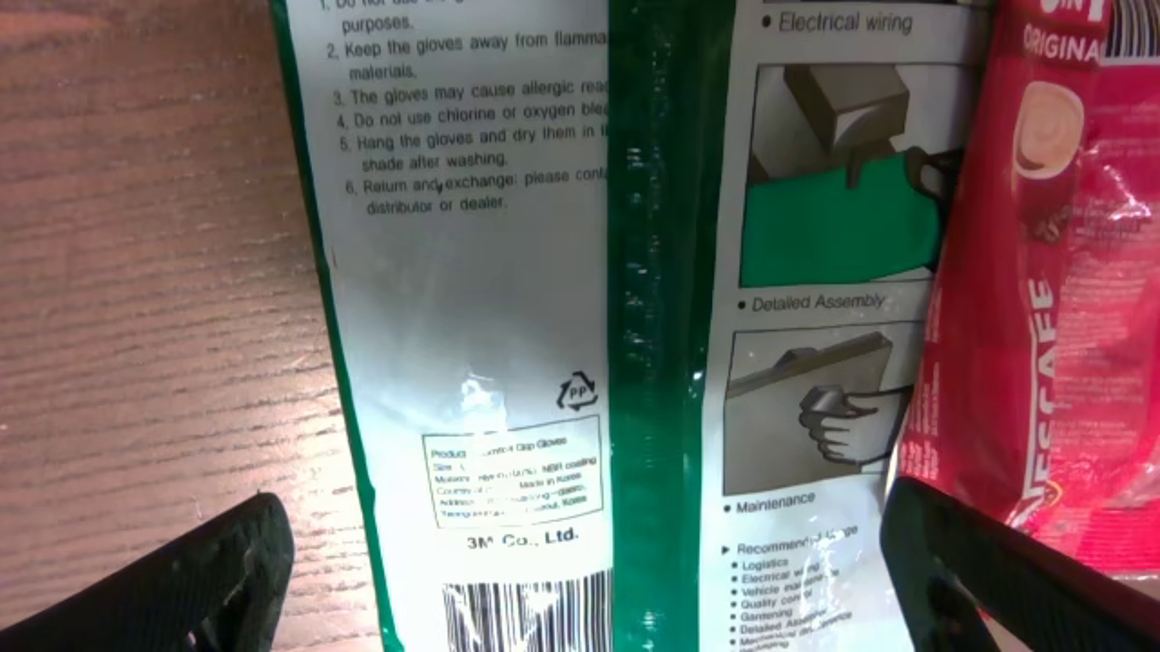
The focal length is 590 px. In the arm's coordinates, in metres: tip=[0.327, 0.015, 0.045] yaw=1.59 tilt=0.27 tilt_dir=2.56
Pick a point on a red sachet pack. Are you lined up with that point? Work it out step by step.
Red sachet pack: pixel (1034, 424)
Spot straight below the gripper: (556, 474)
Error right in the image ≈ 0.084 m
Error up in the image ≈ 0.014 m
Image right, in the arm's axes = (cos(yaw), sin(yaw)) = (cos(1.59), sin(1.59)) = (-0.019, 1.000)
Image up, in the arm's axes = (-sin(yaw), cos(yaw)) = (-1.000, -0.019)
Move = error right × image right + error up × image up = 0.084 × (-0.019, 1.000) + 0.014 × (-1.000, -0.019) = (-0.016, 0.084) m
New position = tip + move = (0.327, 0.015) + (-0.016, 0.084) = (0.311, 0.099) m
Length of the move = √((-0.016)² + 0.084²) = 0.086 m
Lined up (within 0.02 m)? 0.086 ≥ 0.02, so no
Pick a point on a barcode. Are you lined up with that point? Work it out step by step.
Barcode: pixel (541, 616)
Spot straight below the gripper: (556, 474)
Error right in the image ≈ -0.003 m
Error up in the image ≈ -0.036 m
Image right, in the arm's axes = (cos(yaw), sin(yaw)) = (cos(1.59), sin(1.59)) = (-0.019, 1.000)
Image up, in the arm's axes = (-sin(yaw), cos(yaw)) = (-1.000, -0.019)
Move = error right × image right + error up × image up = -0.003 × (-0.019, 1.000) + (-0.036) × (-1.000, -0.019) = (0.036, -0.002) m
New position = tip + move = (0.327, 0.015) + (0.036, -0.002) = (0.363, 0.013) m
Length of the move = √(0.036² + (-0.002)²) = 0.036 m
Lined up (within 0.02 m)? 0.036 ≥ 0.02, so no
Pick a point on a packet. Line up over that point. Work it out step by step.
Packet: pixel (448, 91)
Spot straight below the gripper: (556, 474)
Error right in the image ≈ -0.018 m
Error up in the image ≈ 0.070 m
Image right, in the arm's axes = (cos(yaw), sin(yaw)) = (cos(1.59), sin(1.59)) = (-0.019, 1.000)
Image up, in the arm's axes = (-sin(yaw), cos(yaw)) = (-1.000, -0.019)
Move = error right × image right + error up × image up = -0.018 × (-0.019, 1.000) + 0.070 × (-1.000, -0.019) = (-0.070, -0.019) m
New position = tip + move = (0.327, 0.015) + (-0.070, -0.019) = (0.257, -0.004) m
Length of the move = √((-0.070)² + (-0.019)²) = 0.073 m
Lined up to begin with (within 0.02 m)? 0.073 ≥ 0.02, so no
